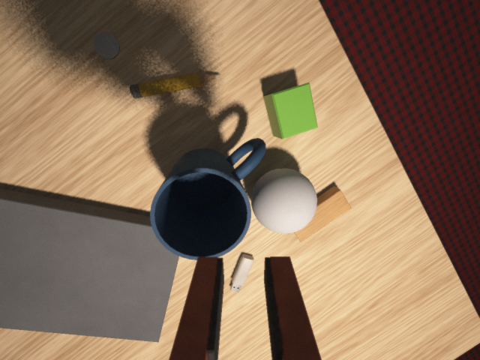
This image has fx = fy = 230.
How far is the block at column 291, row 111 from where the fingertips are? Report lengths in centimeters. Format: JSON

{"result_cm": 15.8}

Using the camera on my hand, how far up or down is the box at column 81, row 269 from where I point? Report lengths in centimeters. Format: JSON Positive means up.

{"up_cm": -10.9}

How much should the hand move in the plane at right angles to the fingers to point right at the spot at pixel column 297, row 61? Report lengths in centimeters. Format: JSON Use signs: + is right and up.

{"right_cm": 5.6, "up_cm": 8.7}

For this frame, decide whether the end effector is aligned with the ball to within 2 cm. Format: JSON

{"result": false}

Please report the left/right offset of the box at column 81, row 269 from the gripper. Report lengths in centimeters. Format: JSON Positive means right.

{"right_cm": -17.0}

